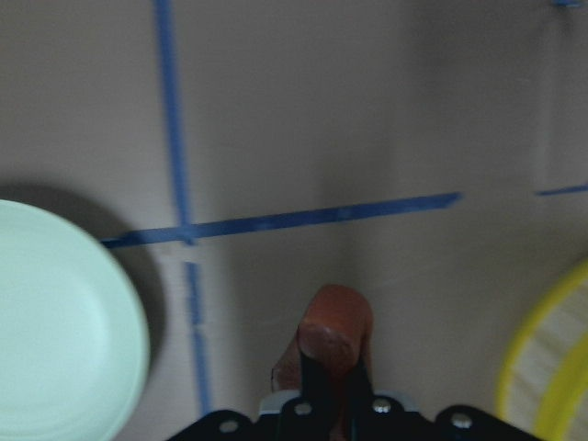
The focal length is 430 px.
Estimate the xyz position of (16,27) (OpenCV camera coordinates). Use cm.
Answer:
(-17.6, -12.2, 26.5)

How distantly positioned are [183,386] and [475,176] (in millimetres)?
250

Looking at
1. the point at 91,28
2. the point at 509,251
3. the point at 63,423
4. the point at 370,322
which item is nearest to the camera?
the point at 370,322

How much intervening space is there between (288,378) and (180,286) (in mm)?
147

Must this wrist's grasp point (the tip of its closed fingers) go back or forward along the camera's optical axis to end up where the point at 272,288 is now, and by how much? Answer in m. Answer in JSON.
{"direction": "forward", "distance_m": 0.132}

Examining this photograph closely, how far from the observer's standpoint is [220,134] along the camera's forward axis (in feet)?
0.900

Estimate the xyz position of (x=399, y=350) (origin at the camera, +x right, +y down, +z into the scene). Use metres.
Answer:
(0.073, 0.091, 0.303)

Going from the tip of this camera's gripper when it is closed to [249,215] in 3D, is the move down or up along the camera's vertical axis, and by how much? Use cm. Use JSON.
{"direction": "up", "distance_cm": 6.2}

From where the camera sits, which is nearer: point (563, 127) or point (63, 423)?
point (563, 127)

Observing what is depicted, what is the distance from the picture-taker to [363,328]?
160 mm

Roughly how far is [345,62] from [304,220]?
0.339 feet

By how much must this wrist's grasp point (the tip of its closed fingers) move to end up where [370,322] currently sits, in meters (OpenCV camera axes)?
(0.017, -0.018, 0.007)

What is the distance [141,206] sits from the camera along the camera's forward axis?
284 millimetres

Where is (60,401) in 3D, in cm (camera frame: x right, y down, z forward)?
(-17.2, 13.0, 30.9)

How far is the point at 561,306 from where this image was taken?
0.956 ft

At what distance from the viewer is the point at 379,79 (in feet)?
0.869

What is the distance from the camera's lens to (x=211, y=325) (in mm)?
296

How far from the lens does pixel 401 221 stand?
28.4 centimetres

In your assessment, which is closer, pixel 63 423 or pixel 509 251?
pixel 509 251

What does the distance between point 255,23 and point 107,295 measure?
20.0cm

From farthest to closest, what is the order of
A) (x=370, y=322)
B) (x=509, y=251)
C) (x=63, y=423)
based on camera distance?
(x=63, y=423) → (x=509, y=251) → (x=370, y=322)

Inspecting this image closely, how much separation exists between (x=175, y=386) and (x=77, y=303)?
9.0 centimetres

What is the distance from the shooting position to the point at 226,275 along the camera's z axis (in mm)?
291

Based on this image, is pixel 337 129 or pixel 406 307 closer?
pixel 337 129

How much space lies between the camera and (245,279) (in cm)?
29.2

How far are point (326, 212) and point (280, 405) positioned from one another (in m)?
0.175

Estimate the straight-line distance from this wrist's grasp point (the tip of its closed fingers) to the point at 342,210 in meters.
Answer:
0.139
